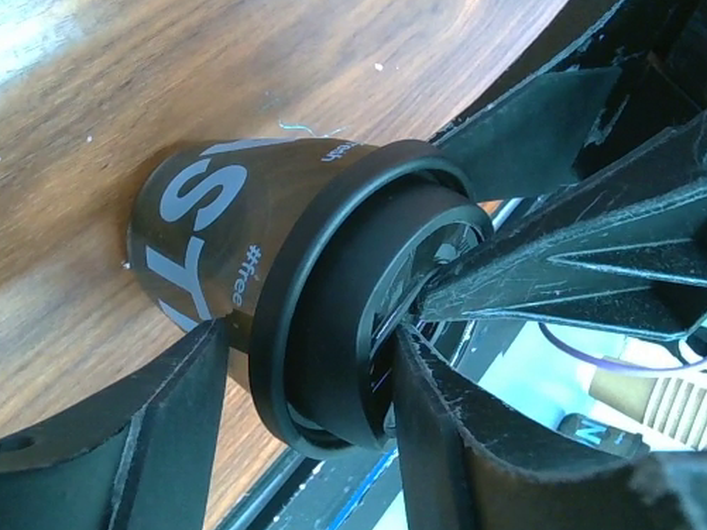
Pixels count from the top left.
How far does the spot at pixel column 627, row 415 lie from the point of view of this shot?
~78.5 cm.
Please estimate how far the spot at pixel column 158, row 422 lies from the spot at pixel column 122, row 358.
~12.4 cm.
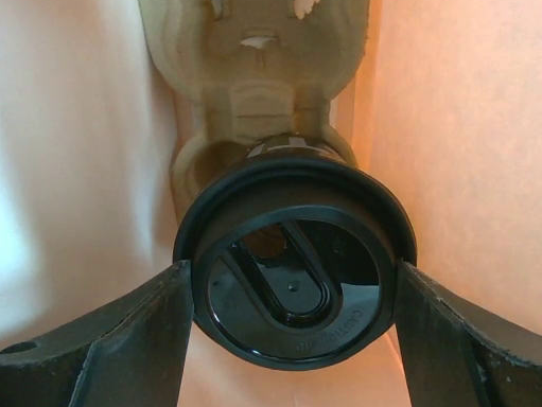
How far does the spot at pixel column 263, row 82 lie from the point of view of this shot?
~17.2 cm.
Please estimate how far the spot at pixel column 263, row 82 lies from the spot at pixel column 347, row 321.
~10.0 cm.
